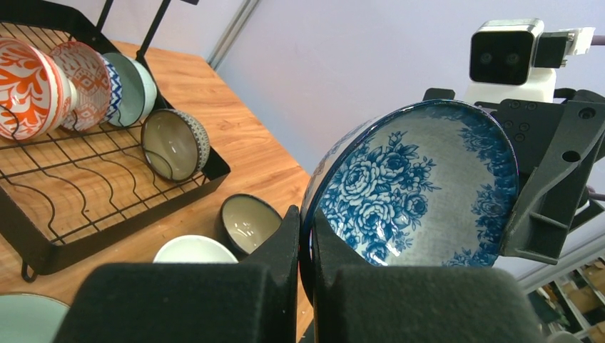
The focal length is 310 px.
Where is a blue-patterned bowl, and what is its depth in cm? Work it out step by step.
Position in the image: (114, 78)
Opposite edges: (110, 119), (112, 64)
Span in pixels = sqrt((112 - 110)**2 + (119 - 64)**2) = 55 px
Actual span ~ 7.4 cm
Distance = focal length * actual span / span in pixels = 310 * 7.4 / 55 = 41.7 cm
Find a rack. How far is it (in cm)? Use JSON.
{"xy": [85, 194], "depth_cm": 38.9}
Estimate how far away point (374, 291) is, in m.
0.034
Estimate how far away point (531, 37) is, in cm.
21.0
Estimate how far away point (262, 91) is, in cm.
91.7
